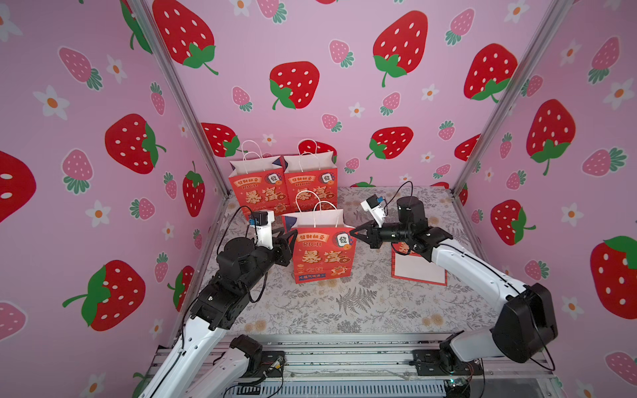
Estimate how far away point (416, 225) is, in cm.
63.3
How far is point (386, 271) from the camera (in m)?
0.962
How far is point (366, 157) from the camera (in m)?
1.130
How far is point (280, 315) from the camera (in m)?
0.854
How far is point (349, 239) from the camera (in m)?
0.773
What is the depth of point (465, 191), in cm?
119.7
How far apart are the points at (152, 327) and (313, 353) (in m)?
0.515
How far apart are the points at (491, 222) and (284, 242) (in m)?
0.897
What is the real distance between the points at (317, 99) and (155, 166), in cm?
60.5
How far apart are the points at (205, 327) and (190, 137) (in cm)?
81.0
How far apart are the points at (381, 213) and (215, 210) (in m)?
0.883
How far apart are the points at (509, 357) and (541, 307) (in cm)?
11.3
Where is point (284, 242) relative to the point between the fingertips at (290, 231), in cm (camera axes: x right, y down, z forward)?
-0.1, 2.2, -8.4
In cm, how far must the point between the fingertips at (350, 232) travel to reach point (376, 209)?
11.8
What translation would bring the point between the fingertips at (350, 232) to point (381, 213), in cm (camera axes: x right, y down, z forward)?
8.5, -6.1, -6.0
